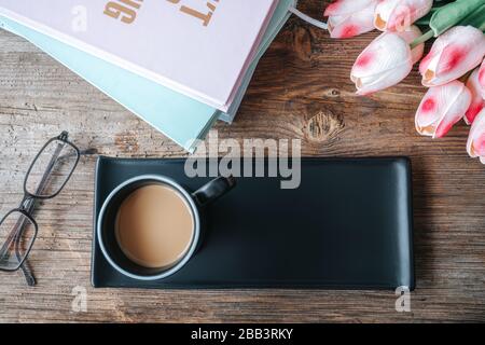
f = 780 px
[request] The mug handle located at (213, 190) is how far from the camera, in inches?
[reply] 22.8 in
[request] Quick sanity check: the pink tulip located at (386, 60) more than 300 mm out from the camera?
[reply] Yes
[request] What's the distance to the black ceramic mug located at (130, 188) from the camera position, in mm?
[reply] 606 mm
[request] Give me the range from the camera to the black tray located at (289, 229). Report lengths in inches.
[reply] 26.0 in
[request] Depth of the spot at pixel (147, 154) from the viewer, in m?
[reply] 0.681 m
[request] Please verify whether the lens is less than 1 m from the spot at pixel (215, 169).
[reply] Yes
